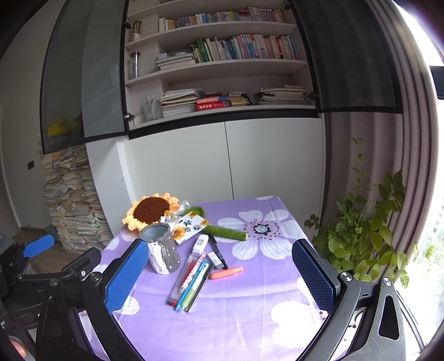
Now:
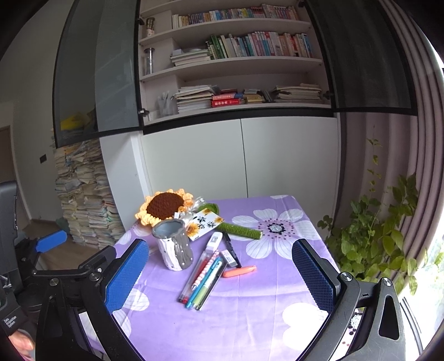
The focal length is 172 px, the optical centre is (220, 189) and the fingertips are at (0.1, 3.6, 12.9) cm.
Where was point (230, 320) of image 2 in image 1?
[219, 321]
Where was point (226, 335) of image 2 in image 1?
[216, 335]
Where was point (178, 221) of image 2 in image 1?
[164, 225]
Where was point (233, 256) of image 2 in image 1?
[219, 258]
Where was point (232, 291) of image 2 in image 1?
[220, 292]
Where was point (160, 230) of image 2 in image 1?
[146, 235]
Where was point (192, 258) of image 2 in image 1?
[179, 261]
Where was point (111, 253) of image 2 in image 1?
[95, 256]
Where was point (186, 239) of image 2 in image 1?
[173, 242]
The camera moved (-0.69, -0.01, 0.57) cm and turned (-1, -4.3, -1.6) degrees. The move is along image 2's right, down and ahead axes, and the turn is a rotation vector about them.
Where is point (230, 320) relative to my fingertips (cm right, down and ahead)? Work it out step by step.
Match in image 1: (219, 321)
Lens distortion: too large to triangulate
Depth ≈ 21.7 cm
Right of the camera ≈ 1.6 cm
Down from the camera ≈ 21.1 cm
Offset = (right, down, depth) − fingertips = (1.6, 21.1, 21.7) − (0.1, 3.6, 12.9) = (1.5, 17.5, 8.8) cm
If I closed now, would that point be between the fingertips? no
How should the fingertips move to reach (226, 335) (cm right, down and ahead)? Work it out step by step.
Match in image 1: (216, 335)
Lens distortion: too large to triangulate
Depth ≈ 19.2 cm
Right of the camera ≈ 0.9 cm
Down from the camera ≈ 22.2 cm
Offset = (right, down, depth) − fingertips = (0.9, 22.2, 19.2) − (0.1, 3.6, 12.9) = (0.8, 18.6, 6.3) cm
If I closed now, would that point be between the fingertips? no
